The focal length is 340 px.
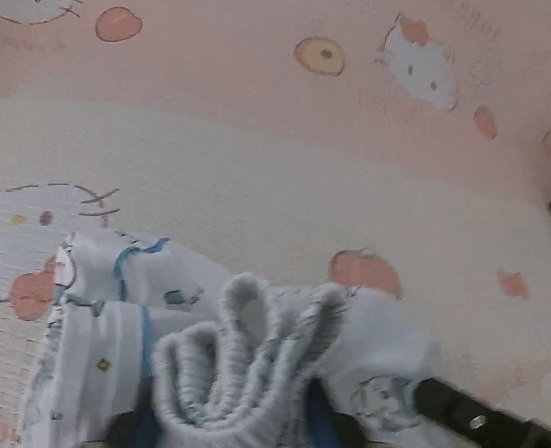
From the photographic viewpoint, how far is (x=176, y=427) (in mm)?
86

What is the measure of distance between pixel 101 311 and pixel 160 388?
0.04 metres

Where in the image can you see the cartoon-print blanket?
(240, 166)

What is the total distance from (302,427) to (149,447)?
0.05 metres

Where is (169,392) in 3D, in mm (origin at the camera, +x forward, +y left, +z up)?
(94, 33, -52)

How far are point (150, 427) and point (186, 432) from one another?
0.01 m

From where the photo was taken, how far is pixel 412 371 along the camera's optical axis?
13.6 cm

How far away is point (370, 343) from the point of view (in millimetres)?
131

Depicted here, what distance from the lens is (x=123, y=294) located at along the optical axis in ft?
0.44

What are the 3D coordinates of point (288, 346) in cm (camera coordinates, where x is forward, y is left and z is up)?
(10.4, -0.5, -3.9)

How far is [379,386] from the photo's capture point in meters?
0.13

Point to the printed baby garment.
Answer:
(240, 388)

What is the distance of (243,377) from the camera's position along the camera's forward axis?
0.10m

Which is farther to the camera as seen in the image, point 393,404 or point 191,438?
point 393,404

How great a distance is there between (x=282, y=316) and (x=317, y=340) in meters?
0.02

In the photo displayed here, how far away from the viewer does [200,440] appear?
84mm

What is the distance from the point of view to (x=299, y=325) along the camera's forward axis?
111 millimetres
